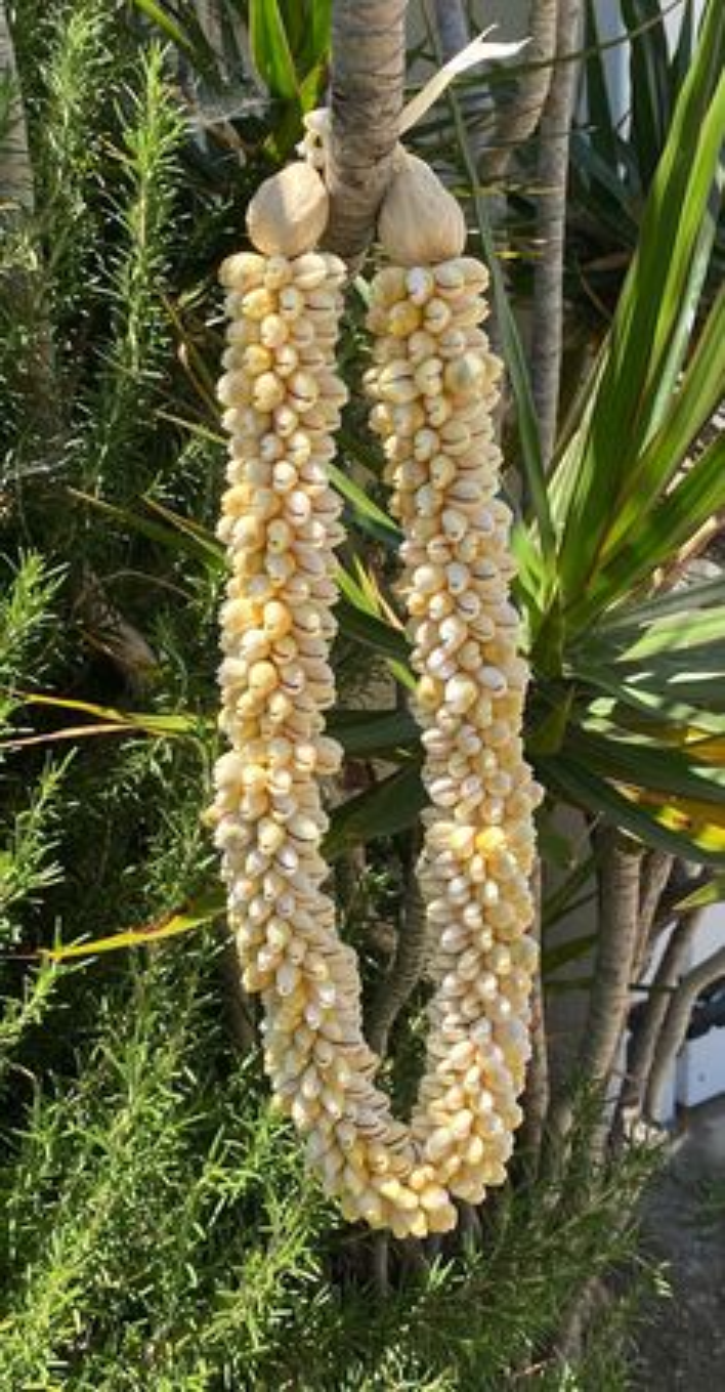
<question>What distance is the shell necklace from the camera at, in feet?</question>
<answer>roughly 3.9 ft</answer>
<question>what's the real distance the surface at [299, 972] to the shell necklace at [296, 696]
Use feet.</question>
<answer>roughly 0.4 ft</answer>
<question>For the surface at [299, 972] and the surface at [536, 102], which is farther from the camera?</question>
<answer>the surface at [536, 102]</answer>
